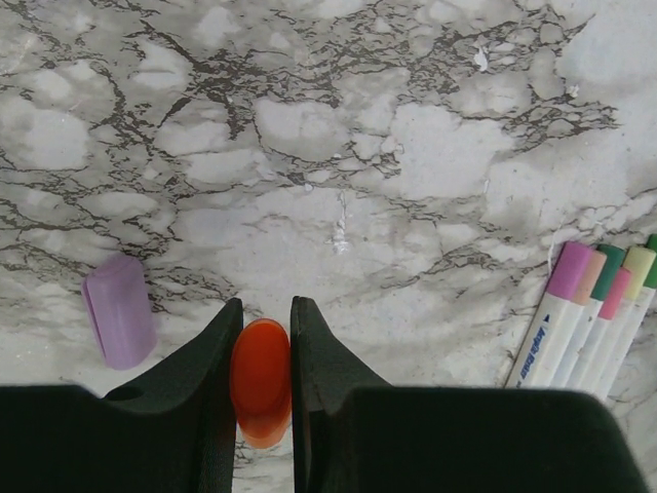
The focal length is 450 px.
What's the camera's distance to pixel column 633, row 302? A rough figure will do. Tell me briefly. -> Looks like 274 millimeters.
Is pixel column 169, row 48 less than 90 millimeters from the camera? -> no
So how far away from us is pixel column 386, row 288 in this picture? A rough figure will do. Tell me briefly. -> Roughly 221 millimeters.
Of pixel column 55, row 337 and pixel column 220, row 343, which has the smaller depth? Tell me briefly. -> That would be pixel column 220, row 343.
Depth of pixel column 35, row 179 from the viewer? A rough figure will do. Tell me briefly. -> The depth is 149 millimeters.
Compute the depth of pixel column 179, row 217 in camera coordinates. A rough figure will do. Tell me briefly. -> Depth: 172 millimeters.
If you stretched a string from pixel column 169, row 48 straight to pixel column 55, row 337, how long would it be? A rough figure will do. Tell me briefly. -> Straight line: 121 millimeters.
